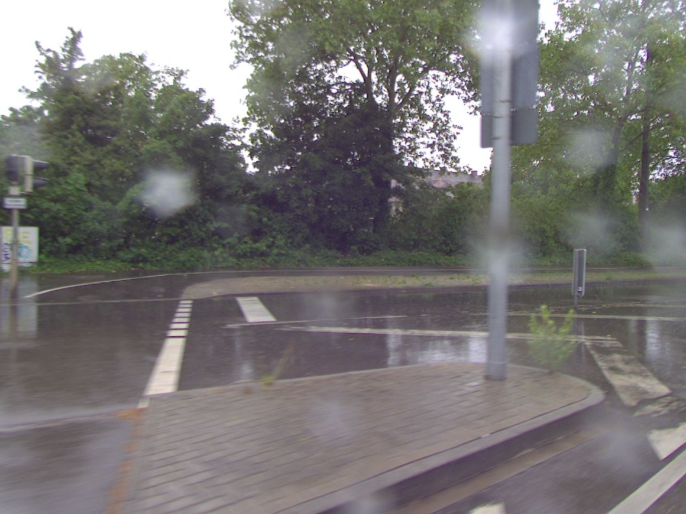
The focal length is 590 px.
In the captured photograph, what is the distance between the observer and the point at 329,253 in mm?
22837

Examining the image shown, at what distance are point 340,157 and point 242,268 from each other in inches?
305

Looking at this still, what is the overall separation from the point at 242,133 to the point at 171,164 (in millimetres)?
5995

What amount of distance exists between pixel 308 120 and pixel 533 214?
11.8 metres

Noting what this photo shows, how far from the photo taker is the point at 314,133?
2492 centimetres

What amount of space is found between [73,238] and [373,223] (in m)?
11.7

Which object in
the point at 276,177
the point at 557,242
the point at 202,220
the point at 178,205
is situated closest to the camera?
the point at 178,205

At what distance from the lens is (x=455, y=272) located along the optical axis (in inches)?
811

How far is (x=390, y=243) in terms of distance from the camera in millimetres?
25447

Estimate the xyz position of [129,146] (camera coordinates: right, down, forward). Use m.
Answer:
(-8.45, -4.22, 22.71)

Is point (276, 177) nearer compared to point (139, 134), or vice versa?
point (139, 134)

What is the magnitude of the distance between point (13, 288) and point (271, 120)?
10391 millimetres

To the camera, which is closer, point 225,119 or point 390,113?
point 390,113

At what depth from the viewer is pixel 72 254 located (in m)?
18.9

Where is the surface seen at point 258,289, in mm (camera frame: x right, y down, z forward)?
(-2114, 784, 14655)

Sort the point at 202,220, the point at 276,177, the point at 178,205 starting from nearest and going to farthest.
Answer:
the point at 178,205 → the point at 202,220 → the point at 276,177

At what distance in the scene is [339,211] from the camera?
77.8ft

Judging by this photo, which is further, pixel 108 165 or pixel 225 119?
pixel 225 119

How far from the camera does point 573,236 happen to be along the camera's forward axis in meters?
29.0

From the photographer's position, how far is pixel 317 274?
18587 millimetres

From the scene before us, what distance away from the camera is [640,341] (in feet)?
28.9

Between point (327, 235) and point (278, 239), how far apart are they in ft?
11.2

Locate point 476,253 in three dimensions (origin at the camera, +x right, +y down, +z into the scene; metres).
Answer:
(5.85, -0.17, 26.10)
